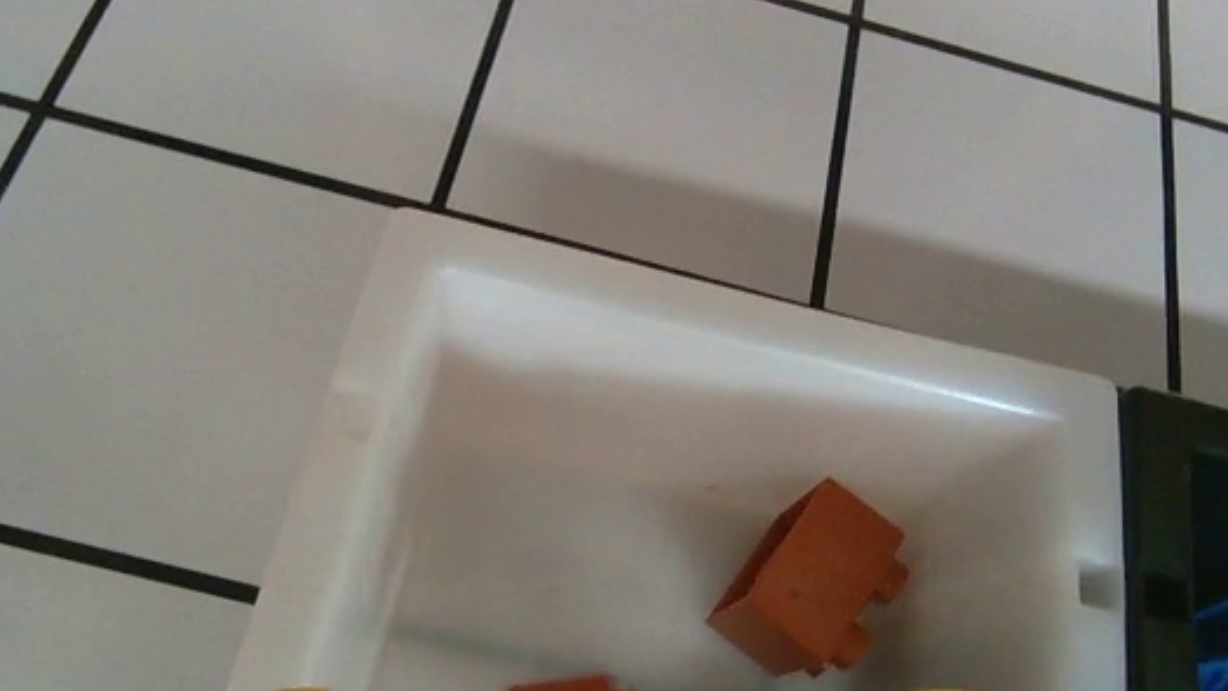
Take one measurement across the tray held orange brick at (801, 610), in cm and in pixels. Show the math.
True size ≈ 4.0 cm
Edges: (763, 665), (872, 510)
Apparent size = √((872 − 763)² + (665 − 510)²) = 189 px
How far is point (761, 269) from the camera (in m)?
0.241
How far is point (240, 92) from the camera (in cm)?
23.7
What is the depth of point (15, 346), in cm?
20.5
